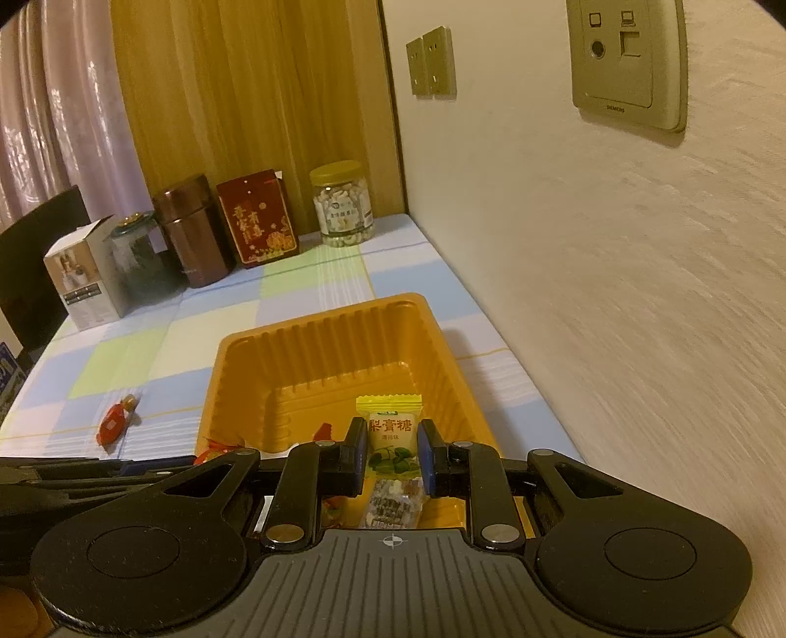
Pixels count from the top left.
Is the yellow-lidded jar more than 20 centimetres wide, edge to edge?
no
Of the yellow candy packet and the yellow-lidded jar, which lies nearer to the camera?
the yellow candy packet
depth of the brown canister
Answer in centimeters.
53.8 centimetres
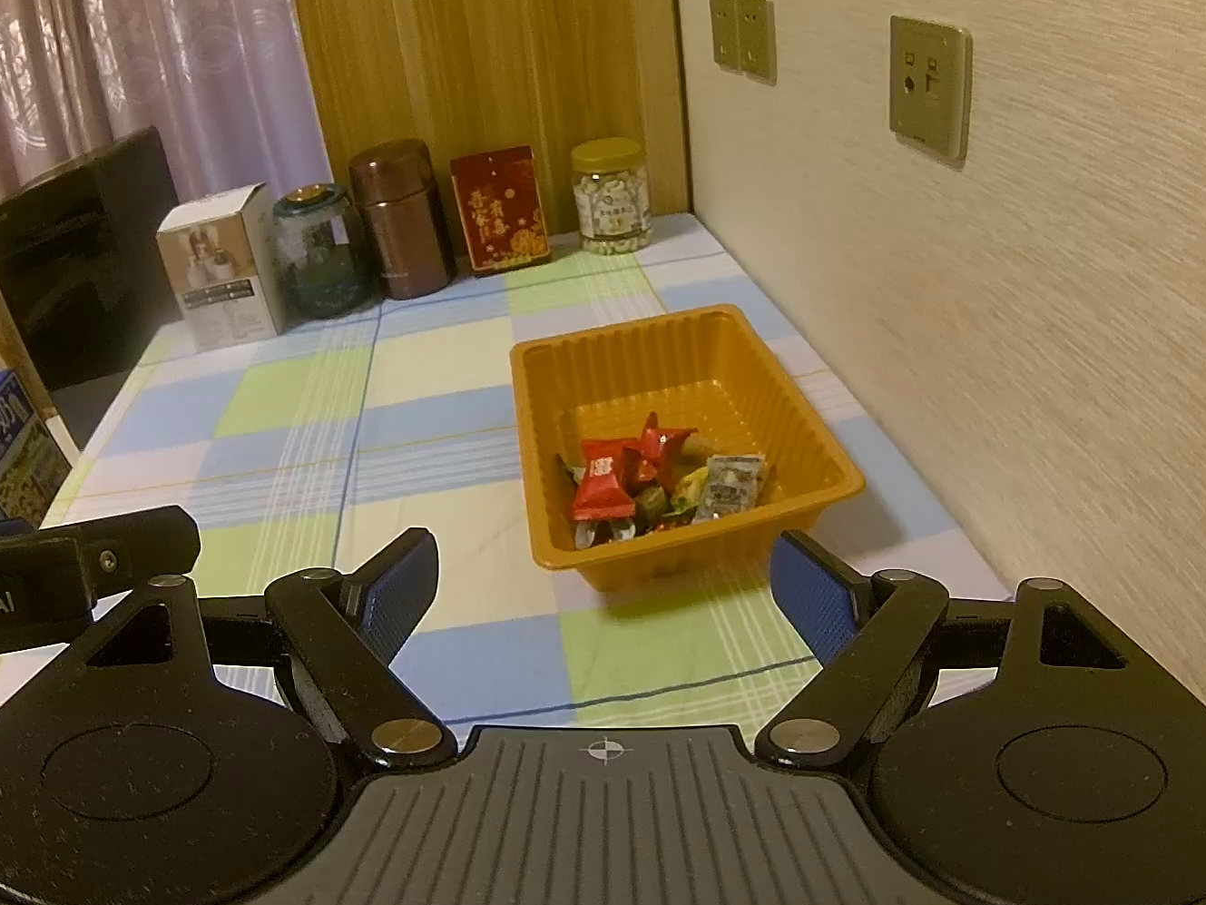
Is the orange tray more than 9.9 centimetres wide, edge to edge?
yes
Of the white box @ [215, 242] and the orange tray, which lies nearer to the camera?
the orange tray
